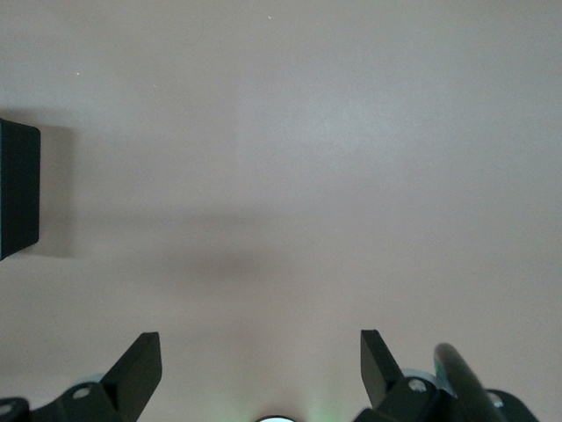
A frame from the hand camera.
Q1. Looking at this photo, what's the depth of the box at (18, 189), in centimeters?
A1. approx. 57.2 centimeters

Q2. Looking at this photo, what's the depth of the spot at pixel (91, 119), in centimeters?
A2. approx. 62.6 centimeters

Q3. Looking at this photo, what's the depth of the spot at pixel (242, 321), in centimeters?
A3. approx. 68.3 centimeters

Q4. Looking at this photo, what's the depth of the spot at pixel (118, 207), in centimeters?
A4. approx. 65.0 centimeters

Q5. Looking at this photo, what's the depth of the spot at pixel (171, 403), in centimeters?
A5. approx. 71.3 centimeters

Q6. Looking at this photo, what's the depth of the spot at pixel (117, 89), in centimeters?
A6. approx. 61.7 centimeters

